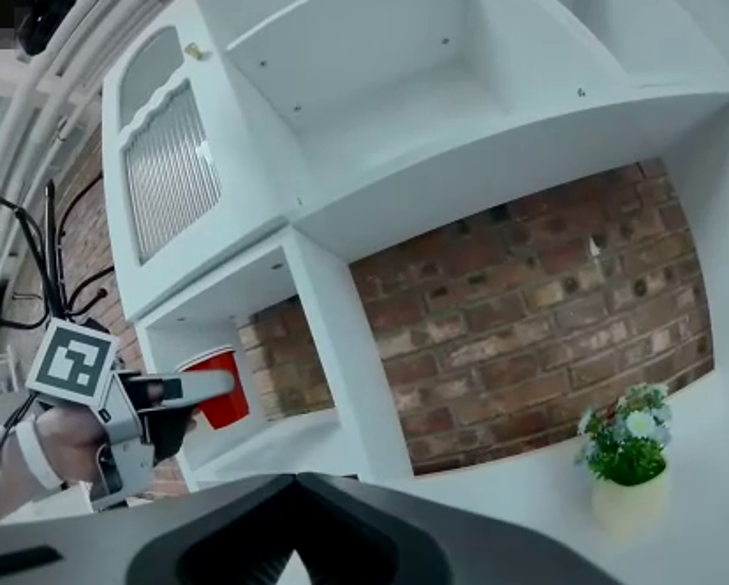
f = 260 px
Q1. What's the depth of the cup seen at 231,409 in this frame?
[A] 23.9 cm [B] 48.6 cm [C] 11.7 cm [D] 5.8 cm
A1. A

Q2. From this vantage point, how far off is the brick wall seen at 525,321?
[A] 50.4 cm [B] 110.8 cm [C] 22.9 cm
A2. A

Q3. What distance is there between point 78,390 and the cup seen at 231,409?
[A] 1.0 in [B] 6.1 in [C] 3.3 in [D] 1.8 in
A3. B

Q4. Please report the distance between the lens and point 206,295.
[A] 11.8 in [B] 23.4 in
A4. A

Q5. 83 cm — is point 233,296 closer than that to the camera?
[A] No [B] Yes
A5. B

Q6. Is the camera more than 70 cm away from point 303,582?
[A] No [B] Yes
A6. A

